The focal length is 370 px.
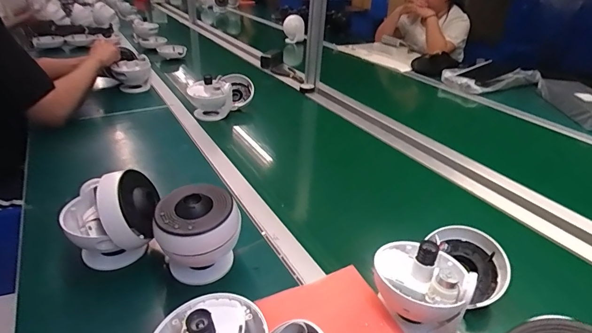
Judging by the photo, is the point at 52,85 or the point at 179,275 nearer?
the point at 179,275

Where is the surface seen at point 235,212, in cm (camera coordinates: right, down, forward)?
(-8.4, 6.4, 50.9)

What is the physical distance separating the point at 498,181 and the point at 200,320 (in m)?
0.733

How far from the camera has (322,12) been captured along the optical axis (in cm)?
118.3

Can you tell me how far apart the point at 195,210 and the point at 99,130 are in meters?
0.623

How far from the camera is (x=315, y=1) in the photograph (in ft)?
3.772

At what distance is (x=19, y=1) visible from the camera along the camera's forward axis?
214.8cm

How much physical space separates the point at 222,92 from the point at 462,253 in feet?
2.321

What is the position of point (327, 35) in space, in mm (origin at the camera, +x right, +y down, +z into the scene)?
(203, -838, 2343)

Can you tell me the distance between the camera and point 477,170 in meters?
0.858

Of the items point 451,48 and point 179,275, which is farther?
point 451,48

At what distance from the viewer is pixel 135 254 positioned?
0.556m

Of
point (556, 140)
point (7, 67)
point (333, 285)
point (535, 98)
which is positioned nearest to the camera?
point (333, 285)

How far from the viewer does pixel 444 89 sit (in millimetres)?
1410

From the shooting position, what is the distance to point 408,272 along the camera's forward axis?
46.9 centimetres

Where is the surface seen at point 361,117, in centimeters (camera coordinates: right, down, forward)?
(20.3, -15.1, 113.4)

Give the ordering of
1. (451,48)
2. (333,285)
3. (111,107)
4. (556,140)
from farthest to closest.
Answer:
(451,48) → (556,140) → (111,107) → (333,285)

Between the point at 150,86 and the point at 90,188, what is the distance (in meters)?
0.738

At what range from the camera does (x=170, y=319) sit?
38.1 centimetres

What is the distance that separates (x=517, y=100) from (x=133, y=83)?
1388mm

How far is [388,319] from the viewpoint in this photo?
46.6cm

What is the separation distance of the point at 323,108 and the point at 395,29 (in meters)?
0.960

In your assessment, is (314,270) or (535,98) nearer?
(314,270)
